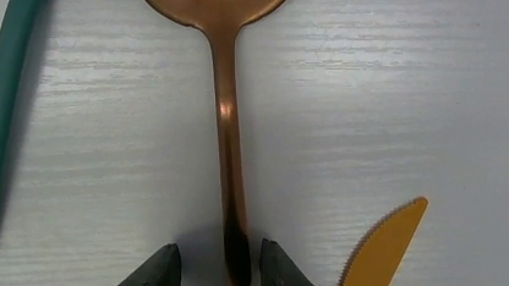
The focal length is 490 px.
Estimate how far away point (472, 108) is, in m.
0.137
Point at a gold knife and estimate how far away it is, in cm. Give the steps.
Position in the image: (375, 259)
Opposite edges: (360, 242), (399, 262)
Apparent size = √((399 − 360)² + (262 − 242)²) = 44 px
Actual size ≈ 1.4 cm
Depth = focal length × actual size / apparent size = 490 × 1.4 / 44 = 15.6 cm
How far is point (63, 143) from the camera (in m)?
0.139
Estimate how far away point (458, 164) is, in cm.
14.2
